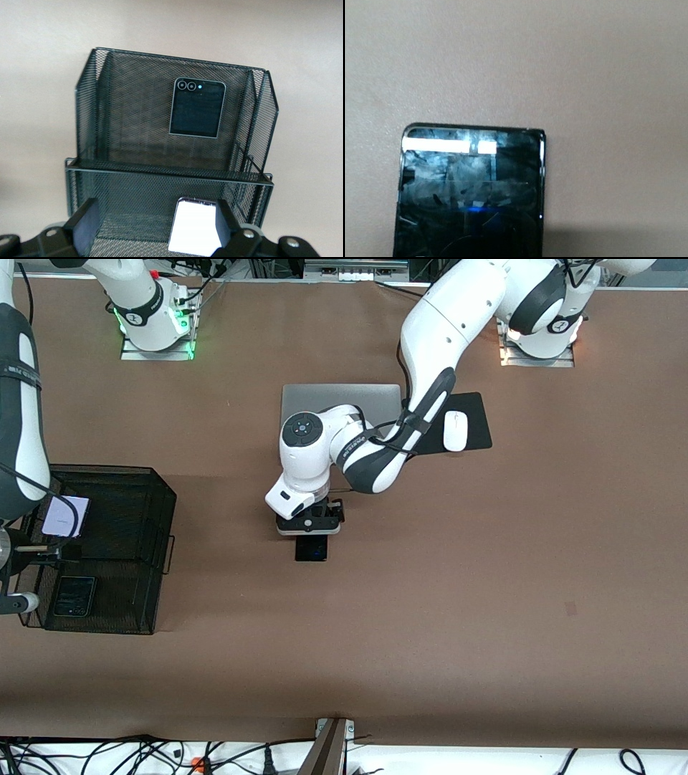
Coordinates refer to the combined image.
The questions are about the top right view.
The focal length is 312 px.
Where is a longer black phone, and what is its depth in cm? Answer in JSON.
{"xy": [470, 227], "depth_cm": 14.7}
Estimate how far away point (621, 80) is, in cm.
16.7
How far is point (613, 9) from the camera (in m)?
0.169
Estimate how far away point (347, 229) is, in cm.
15.7
